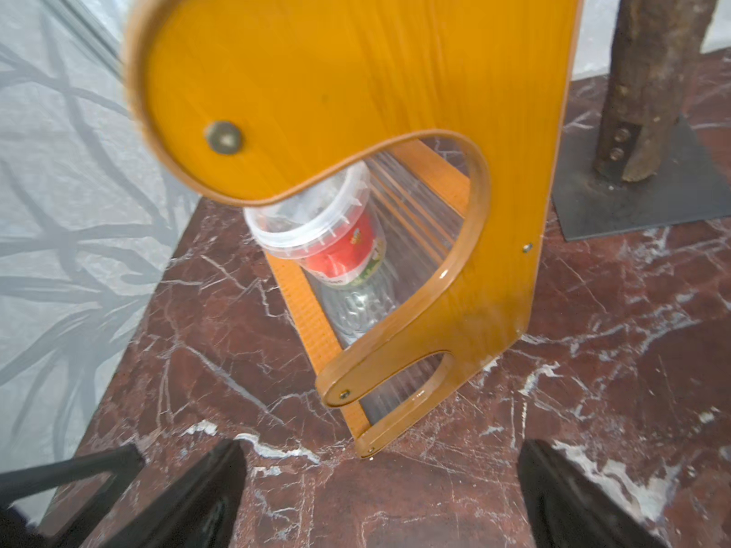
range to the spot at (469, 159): 10.7cm
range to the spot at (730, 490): 19.6cm
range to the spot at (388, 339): 15.5cm
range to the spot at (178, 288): 52.5cm
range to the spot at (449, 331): 18.8cm
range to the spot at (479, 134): 9.6cm
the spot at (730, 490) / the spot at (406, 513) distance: 23.0cm
